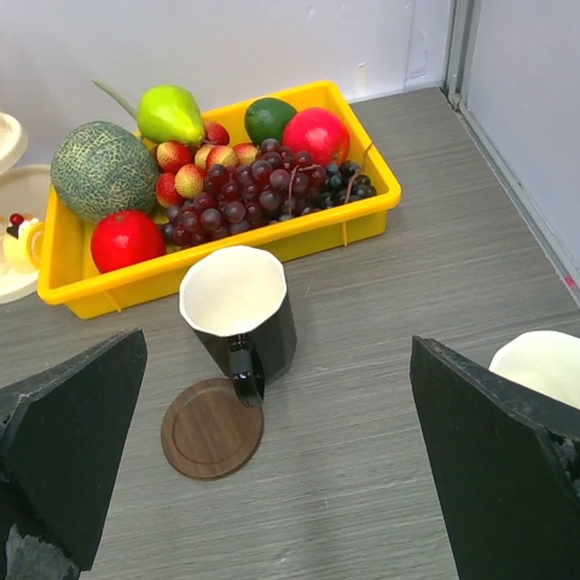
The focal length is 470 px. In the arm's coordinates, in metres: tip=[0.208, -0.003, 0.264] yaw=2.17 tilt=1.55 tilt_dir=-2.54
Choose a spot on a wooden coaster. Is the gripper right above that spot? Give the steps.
Wooden coaster: at (210, 434)
Spot straight below the gripper: (341, 527)
Offset right in the picture ≈ -0.104 m
Offset up in the picture ≈ 0.075 m
Picture right, in the arm's axes = (cos(yaw), sin(yaw)) = (cos(2.17), sin(2.17)) = (-0.564, 0.826)
Picture up, in the arm's axes = (-sin(yaw), cos(yaw)) = (-0.826, -0.564)
Move = offset right · picture right + offset up · picture up = -0.104 · (-0.564, 0.826) + 0.075 · (-0.826, -0.564) = (-0.003, -0.128) m
Goal = tip + move = (0.208, -0.003) + (-0.003, -0.128) = (0.205, -0.131) m
Distance to move = √((-0.003)² + (-0.128)²) = 0.128 m
Lined up (within 0.02 m)? 0.128 ≥ 0.02, so no
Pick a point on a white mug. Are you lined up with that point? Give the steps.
White mug: at (564, 367)
Spot straight below the gripper: (341, 527)
Offset right in the picture ≈ 0.154 m
Offset up in the picture ≈ 0.068 m
Picture right, in the arm's axes = (cos(yaw), sin(yaw)) = (cos(2.17), sin(2.17)) = (-0.564, 0.826)
Picture up, in the arm's axes = (-sin(yaw), cos(yaw)) = (-0.826, -0.564)
Move = offset right · picture right + offset up · picture up = 0.154 · (-0.564, 0.826) + 0.068 · (-0.826, -0.564) = (-0.143, 0.089) m
Goal = tip + move = (0.208, -0.003) + (-0.143, 0.089) = (0.065, 0.086) m
Distance to move = √((-0.143)² + 0.089²) = 0.168 m
Lined up (within 0.02 m)? 0.168 ≥ 0.02, so no
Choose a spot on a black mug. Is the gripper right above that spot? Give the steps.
Black mug: at (235, 301)
Spot straight below the gripper: (341, 527)
Offset right in the picture ≈ -0.065 m
Offset up in the picture ≈ 0.145 m
Picture right, in the arm's axes = (cos(yaw), sin(yaw)) = (cos(2.17), sin(2.17)) = (-0.564, 0.826)
Picture up, in the arm's axes = (-sin(yaw), cos(yaw)) = (-0.826, -0.564)
Move = offset right · picture right + offset up · picture up = -0.065 · (-0.564, 0.826) + 0.145 · (-0.826, -0.564) = (-0.083, -0.135) m
Goal = tip + move = (0.208, -0.003) + (-0.083, -0.135) = (0.125, -0.138) m
Distance to move = √((-0.083)² + (-0.135)²) = 0.158 m
Lined up (within 0.02 m)? 0.158 ≥ 0.02, so no
